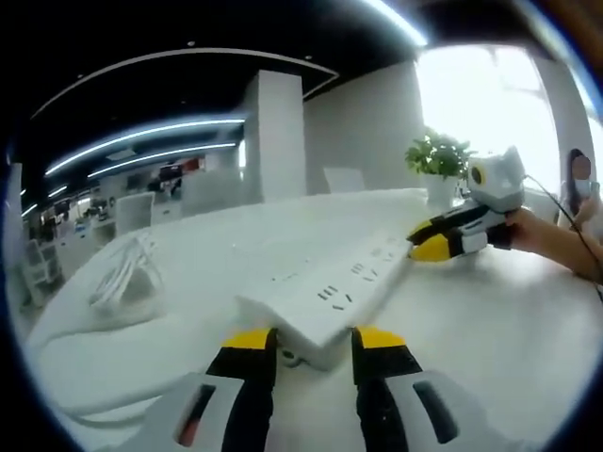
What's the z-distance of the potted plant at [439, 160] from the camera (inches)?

~25.6 inches

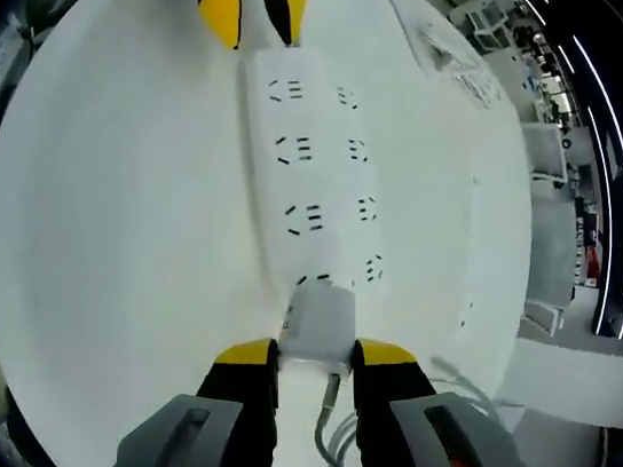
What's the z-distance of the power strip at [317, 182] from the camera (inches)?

~5.9 inches

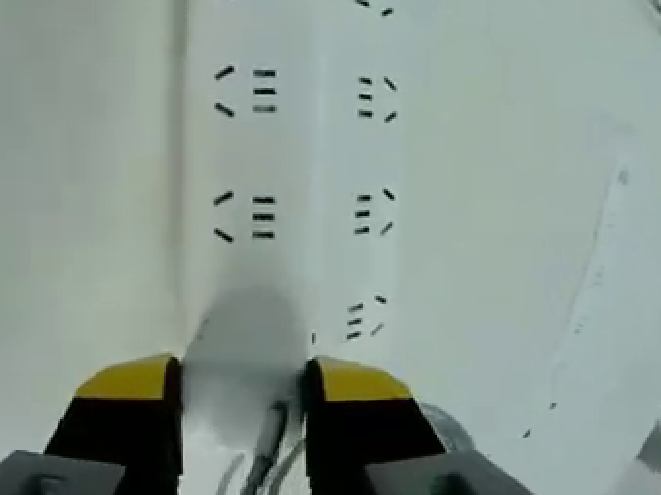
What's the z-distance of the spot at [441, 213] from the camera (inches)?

~8.4 inches

